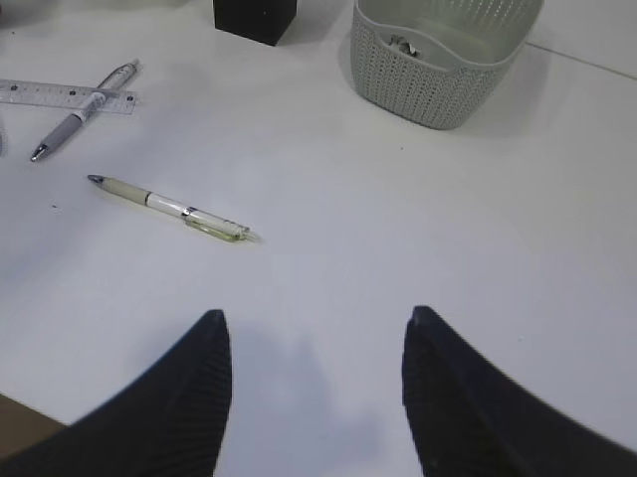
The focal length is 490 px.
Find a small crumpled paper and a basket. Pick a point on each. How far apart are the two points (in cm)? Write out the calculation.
Small crumpled paper: pixel (403, 43), depth ≈ 42.1 cm
Basket: pixel (437, 60), depth ≈ 41.9 cm
Difference across the image ≈ 3.2 cm
Depth difference = 42.1 - 41.9 = 0.2 cm
Total distance = sqrt(difference across the image^2 + depth difference^2) = sqrt(3.2^2 + 0.2^2) = 3.2 cm
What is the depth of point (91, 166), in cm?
41.3
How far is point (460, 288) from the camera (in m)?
0.39
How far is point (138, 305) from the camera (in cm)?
34.8
